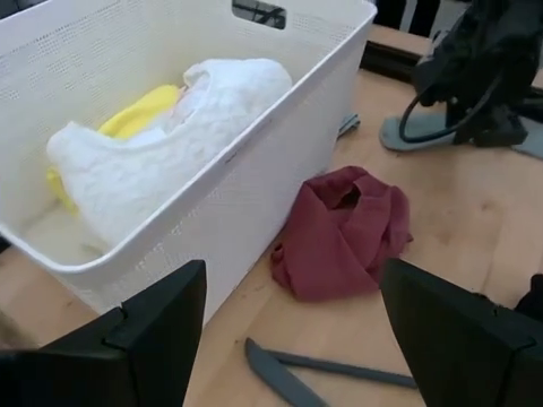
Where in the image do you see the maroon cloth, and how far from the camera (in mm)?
(344, 231), 406 mm

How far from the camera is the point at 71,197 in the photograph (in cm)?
36.8

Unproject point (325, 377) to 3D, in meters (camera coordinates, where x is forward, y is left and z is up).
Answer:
(0.344, -0.050, -0.164)

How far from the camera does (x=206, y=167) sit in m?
0.217

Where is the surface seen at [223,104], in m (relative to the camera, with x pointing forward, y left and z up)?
(0.365, 0.048, 0.099)

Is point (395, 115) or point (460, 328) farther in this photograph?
point (395, 115)

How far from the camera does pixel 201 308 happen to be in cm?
9.8

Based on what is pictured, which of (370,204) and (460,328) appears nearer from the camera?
(460,328)

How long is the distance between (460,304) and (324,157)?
389 millimetres

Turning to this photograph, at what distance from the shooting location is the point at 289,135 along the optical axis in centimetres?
30.8

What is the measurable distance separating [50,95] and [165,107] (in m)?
0.141

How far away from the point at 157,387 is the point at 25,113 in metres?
0.427

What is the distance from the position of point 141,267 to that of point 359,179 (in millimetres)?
311

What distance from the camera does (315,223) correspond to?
0.410 meters

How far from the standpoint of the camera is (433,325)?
81 millimetres

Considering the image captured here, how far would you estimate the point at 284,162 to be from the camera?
333mm

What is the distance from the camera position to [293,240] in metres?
0.410

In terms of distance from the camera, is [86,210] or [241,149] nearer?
[241,149]
